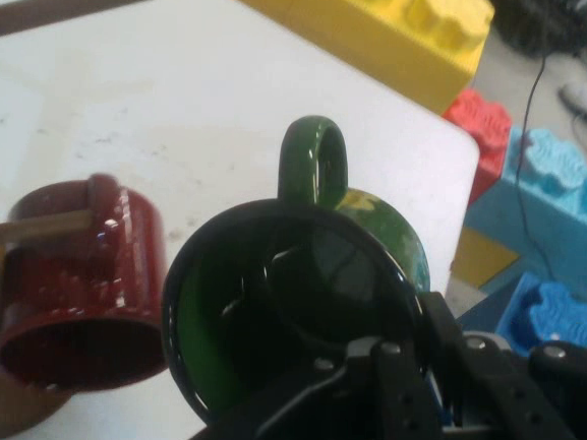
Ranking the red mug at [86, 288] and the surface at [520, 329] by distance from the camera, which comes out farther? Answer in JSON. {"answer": "surface at [520, 329]"}
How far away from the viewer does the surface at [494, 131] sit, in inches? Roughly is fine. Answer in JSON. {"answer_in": 42}
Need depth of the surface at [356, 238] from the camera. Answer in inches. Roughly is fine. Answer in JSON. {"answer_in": 7}
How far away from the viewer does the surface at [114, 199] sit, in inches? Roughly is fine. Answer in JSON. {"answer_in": 12}
